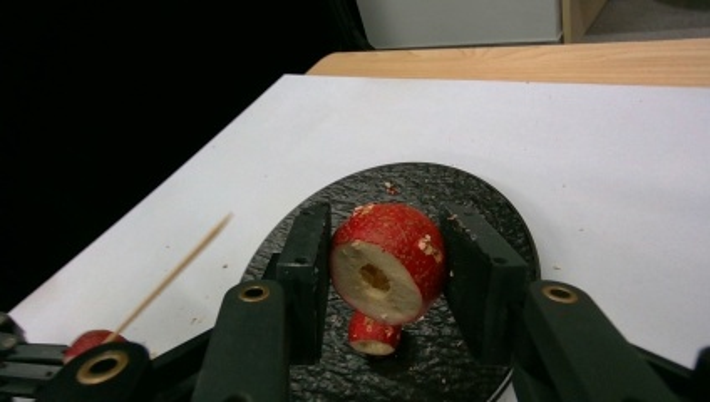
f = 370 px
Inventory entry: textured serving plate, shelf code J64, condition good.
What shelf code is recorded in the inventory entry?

J64

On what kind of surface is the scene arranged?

The items rest on a white covering laid over a table with a light wooden edge.

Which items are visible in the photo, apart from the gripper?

Red pieces with pale cut faces, a round black plate, and a thin wooden stick.

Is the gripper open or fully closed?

Partly open, holding a red piece.

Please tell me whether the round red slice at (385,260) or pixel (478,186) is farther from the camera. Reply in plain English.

Given the round red slice at (385,260) and pixel (478,186), the farther one from the lens is pixel (478,186).

